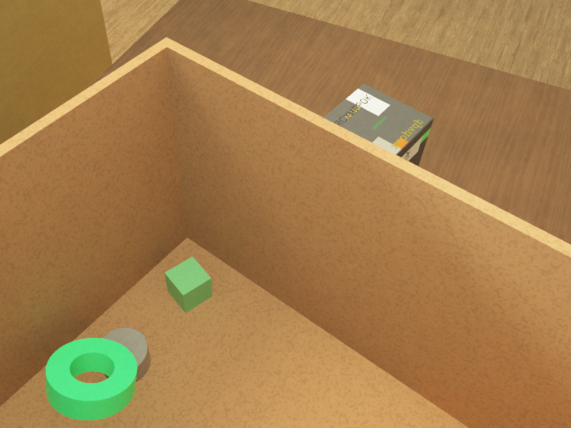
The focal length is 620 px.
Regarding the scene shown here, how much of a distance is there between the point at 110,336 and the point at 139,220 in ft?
0.320

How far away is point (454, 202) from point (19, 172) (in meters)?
0.259

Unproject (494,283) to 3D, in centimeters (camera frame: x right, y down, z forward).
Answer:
(12.3, 4.1, 37.5)

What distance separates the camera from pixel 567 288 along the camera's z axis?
1.125 feet

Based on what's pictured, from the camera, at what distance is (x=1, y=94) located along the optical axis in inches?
34.16

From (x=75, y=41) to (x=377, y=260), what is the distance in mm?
749

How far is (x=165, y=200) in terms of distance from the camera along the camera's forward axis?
0.528m

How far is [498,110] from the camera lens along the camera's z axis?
0.744 meters

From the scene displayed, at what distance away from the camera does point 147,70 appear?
1.389 feet

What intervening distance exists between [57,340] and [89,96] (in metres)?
0.216

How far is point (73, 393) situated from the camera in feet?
1.384

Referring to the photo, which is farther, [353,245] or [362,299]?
[362,299]

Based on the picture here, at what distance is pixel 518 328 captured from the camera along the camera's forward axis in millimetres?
386

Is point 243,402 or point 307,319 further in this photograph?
point 307,319

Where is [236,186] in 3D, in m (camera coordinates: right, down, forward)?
(-0.038, -0.022, 0.484)

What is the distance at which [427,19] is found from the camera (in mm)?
2429
